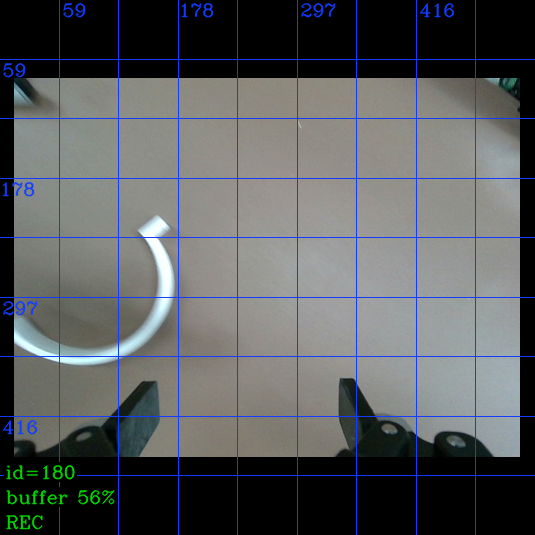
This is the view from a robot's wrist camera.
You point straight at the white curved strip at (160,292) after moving 106 millimetres left and 25 millimetres up.
